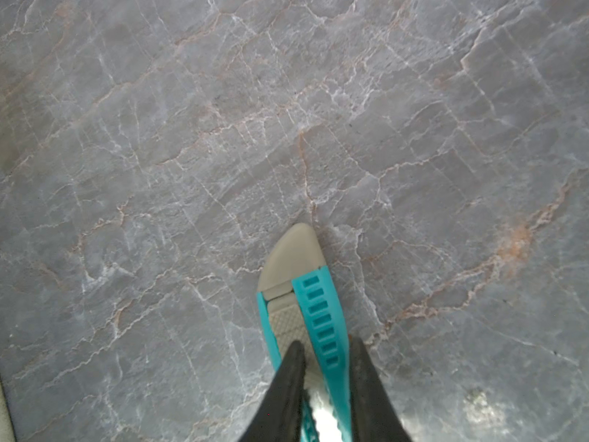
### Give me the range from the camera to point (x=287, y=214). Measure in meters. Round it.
0.12

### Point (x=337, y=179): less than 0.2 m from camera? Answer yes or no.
yes

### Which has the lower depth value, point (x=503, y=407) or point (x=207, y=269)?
point (x=503, y=407)

